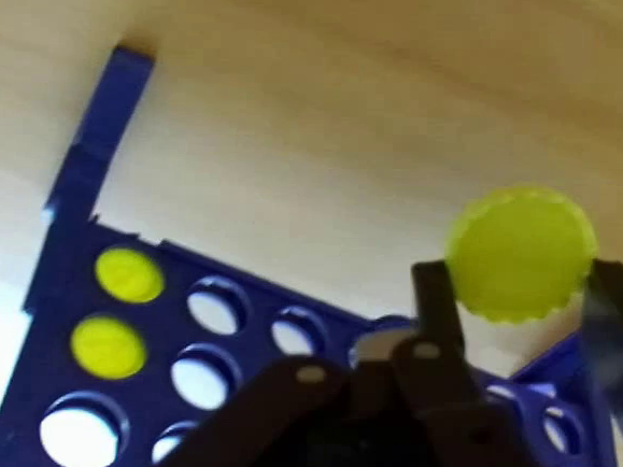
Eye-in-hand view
| the spot at pixel <444, 206> z distance from camera (mm) | 346 |
| depth at the spot at pixel <166, 22> (mm) | 288 |
| the spot at pixel <296, 197> depth estimate (mm) | 350 |
| estimated depth of the spot at pixel <212, 40> (mm) | 293 |
| the spot at pixel <55, 382> camera range (mm) | 255 |
| camera-to-spot at pixel <57, 75> distance (mm) | 311 |
| the spot at pixel <24, 231> depth estimate (mm) | 381 |
